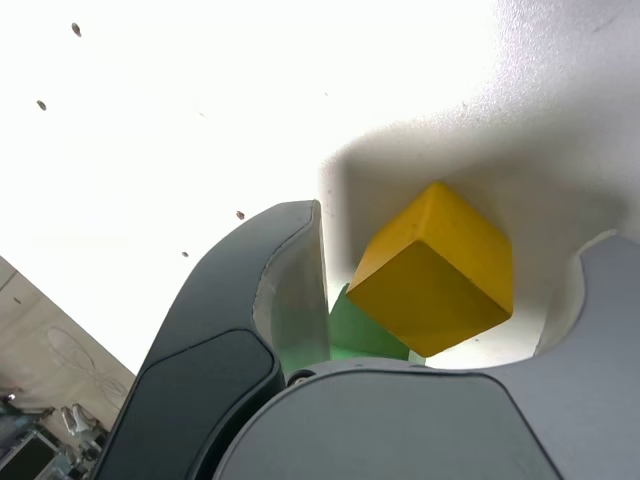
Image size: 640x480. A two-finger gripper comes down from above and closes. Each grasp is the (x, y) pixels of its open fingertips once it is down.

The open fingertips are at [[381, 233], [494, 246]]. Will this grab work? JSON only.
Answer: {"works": false, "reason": "too_narrow"}

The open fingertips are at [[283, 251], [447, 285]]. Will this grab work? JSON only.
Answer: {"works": false, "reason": "finger_hits_object"}

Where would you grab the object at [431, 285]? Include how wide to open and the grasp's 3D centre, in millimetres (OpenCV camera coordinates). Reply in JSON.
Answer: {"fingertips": [[355, 265], [526, 227]], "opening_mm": 69, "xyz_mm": [44, 3, 152]}

